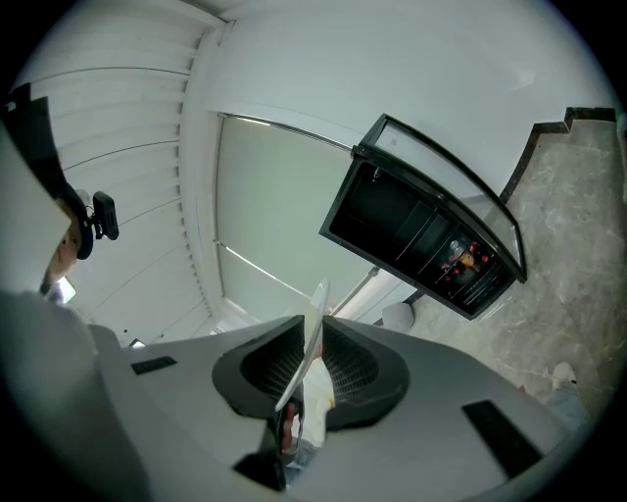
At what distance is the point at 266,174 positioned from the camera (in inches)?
50.16

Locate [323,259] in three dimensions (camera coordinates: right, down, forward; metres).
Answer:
(0.110, 0.124, 1.527)

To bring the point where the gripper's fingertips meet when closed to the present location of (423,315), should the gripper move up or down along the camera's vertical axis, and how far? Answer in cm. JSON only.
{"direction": "down", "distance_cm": 48.4}

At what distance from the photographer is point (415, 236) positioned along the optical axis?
73.8 cm

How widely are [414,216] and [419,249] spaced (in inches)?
8.36

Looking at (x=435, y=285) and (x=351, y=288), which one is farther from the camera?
(x=351, y=288)

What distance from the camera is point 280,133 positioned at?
3.447ft

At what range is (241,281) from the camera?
7.686 feet

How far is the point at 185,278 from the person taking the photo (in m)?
2.162

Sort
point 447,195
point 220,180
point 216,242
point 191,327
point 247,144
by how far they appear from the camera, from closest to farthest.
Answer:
point 447,195
point 247,144
point 220,180
point 216,242
point 191,327

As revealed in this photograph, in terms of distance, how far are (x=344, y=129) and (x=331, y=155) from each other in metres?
0.268

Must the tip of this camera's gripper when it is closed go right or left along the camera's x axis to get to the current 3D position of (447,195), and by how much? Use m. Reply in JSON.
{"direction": "right", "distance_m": 0.429}

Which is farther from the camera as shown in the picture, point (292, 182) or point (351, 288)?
point (351, 288)

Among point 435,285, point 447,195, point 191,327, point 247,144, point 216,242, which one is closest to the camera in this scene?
point 447,195

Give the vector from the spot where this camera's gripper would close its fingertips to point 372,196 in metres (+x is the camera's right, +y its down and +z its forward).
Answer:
(0.329, -0.328, 0.638)

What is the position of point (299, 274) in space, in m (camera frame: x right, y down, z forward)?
(-0.168, 0.322, 1.760)

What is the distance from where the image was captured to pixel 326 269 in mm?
1578

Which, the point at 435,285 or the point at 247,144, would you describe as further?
the point at 247,144

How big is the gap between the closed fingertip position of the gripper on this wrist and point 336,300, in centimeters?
179.8

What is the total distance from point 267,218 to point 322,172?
75.1cm

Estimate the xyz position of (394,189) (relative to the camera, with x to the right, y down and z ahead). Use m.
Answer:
(0.424, -0.301, 0.687)

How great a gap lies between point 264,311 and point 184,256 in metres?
1.689

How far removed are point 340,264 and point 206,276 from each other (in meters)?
2.444

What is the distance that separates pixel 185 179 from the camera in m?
1.322

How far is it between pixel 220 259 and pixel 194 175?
1.403 m

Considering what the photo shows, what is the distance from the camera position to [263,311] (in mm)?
2554

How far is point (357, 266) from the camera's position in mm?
1425
